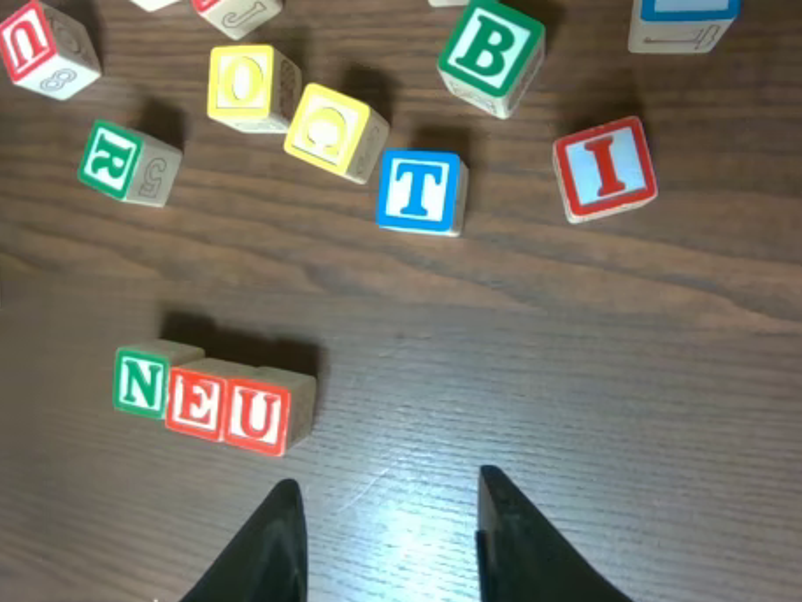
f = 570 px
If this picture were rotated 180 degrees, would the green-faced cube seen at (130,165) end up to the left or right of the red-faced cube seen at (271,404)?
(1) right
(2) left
1
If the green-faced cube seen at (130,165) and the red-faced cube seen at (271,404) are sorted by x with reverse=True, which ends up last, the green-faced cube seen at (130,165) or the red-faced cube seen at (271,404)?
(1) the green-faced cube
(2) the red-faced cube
1
